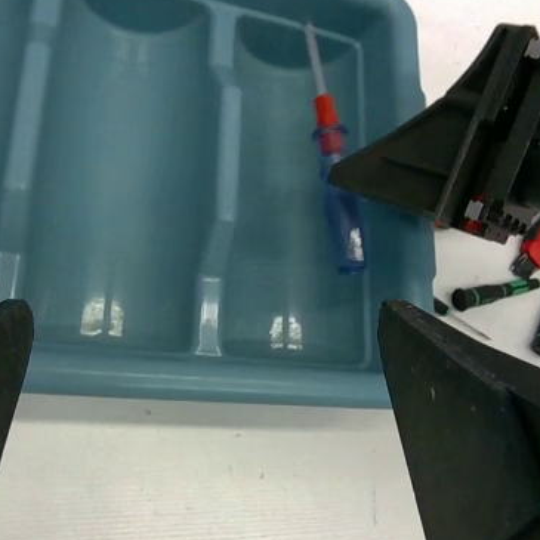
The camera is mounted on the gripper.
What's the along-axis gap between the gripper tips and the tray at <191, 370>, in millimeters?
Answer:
58 millimeters
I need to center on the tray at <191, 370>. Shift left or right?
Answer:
left
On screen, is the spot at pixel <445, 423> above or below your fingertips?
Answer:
below
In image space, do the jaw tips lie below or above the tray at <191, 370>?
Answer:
above
